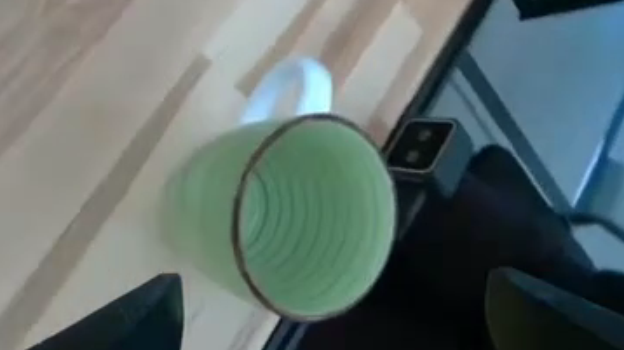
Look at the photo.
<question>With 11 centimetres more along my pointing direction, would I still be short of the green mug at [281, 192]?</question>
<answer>Yes</answer>
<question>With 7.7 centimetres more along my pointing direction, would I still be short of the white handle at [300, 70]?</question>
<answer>Yes</answer>
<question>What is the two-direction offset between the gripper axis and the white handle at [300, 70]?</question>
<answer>0.1 centimetres to the left; 2.1 centimetres up</answer>
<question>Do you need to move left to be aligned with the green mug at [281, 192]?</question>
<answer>Yes</answer>
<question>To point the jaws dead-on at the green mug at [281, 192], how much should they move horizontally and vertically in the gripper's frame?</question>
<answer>1.1 centimetres to the left; 4.9 centimetres down</answer>
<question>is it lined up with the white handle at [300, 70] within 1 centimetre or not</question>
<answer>No</answer>
